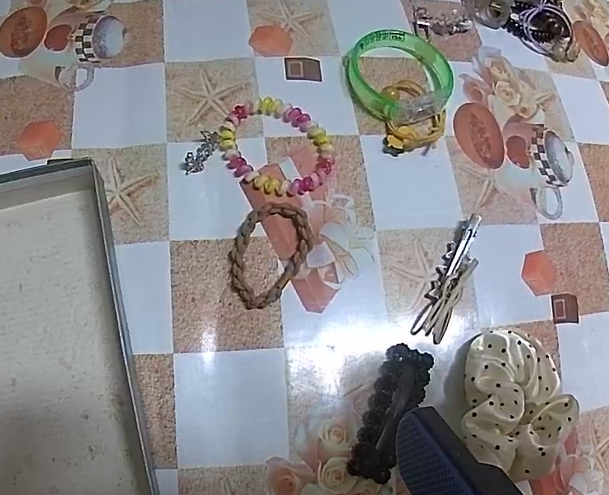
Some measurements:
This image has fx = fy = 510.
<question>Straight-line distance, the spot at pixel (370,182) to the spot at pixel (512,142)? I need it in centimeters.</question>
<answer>Estimated: 12.7 cm.</answer>
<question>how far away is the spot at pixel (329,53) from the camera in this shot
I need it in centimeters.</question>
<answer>It's roughly 35.5 cm from the lens.</answer>
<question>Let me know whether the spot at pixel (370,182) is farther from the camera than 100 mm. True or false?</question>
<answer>true</answer>
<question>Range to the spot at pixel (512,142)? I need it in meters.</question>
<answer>Somewhere near 0.360 m.</answer>
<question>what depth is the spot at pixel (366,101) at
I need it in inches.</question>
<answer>Around 13.3 in.</answer>
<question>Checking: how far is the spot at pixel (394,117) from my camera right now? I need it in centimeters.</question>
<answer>I'd say 33.7 cm.</answer>
